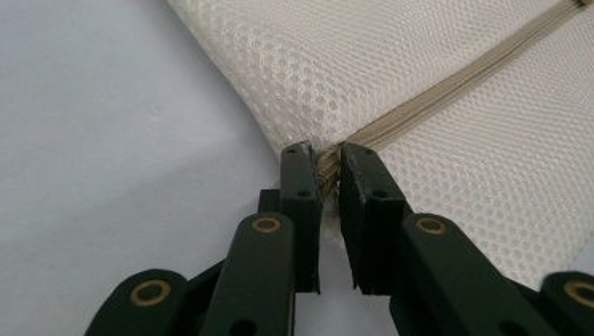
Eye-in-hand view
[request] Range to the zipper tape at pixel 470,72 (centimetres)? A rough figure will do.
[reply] 17 centimetres
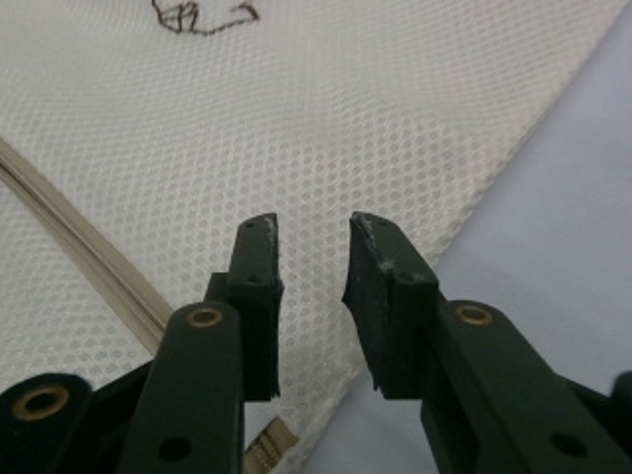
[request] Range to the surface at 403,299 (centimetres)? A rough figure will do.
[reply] 7 centimetres
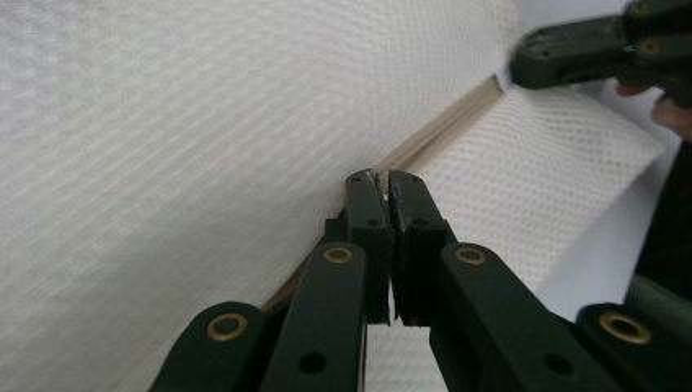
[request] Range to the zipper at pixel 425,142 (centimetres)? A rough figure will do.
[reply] 14 centimetres
